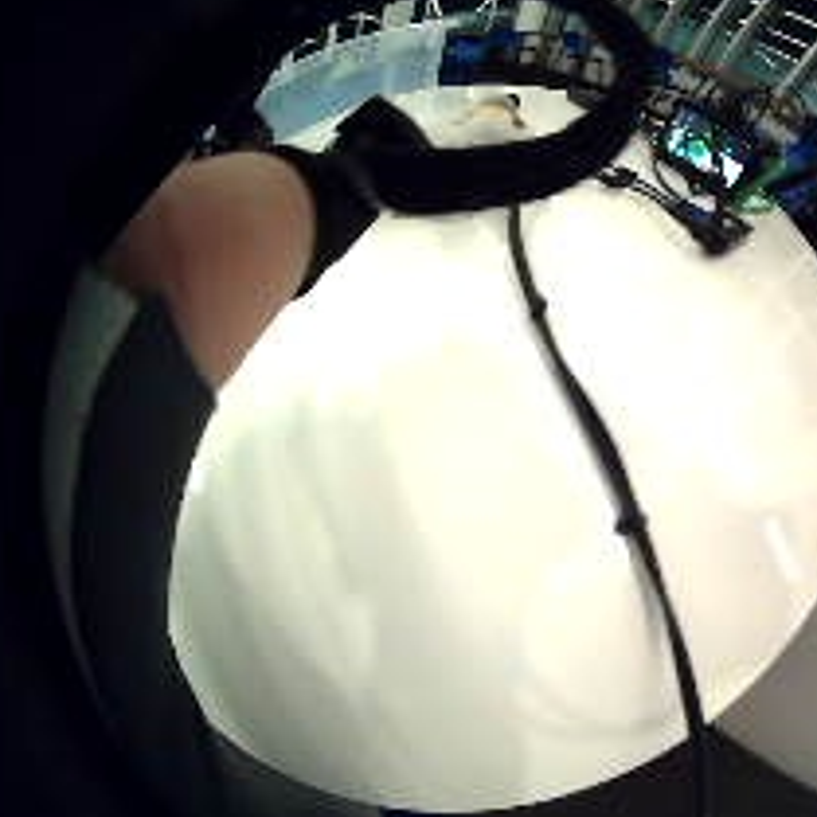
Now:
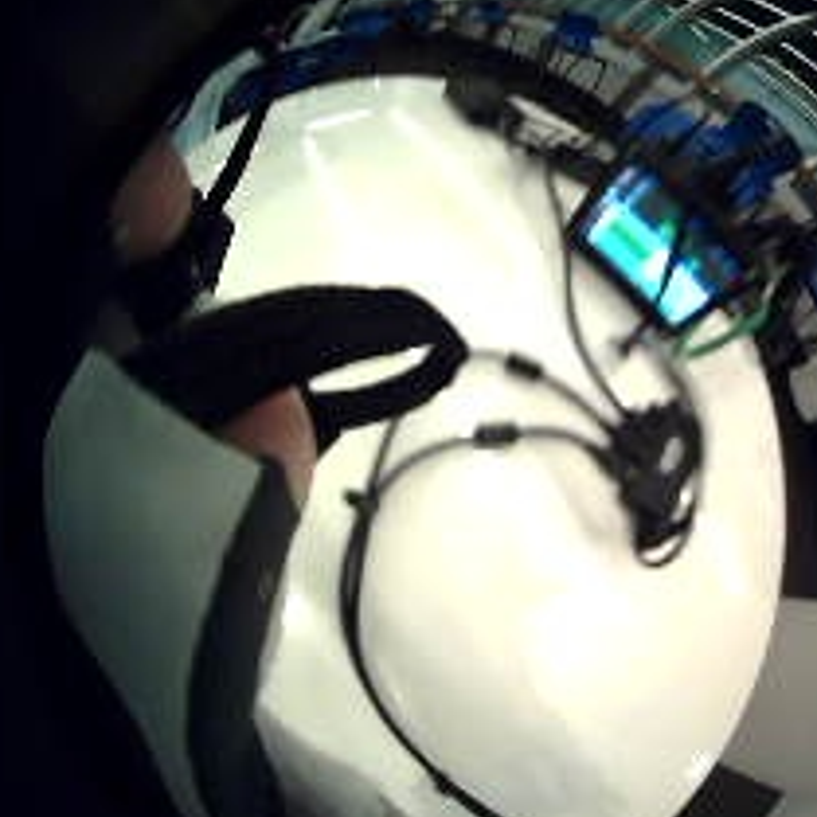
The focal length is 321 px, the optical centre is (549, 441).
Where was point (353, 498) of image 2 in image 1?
[532, 204]
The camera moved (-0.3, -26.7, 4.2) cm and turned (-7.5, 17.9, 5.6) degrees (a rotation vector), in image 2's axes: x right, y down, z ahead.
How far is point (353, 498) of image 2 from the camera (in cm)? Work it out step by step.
In image 1: (532, 204)
Lens distortion: too large to triangulate
Depth by eye: about 14.7 cm
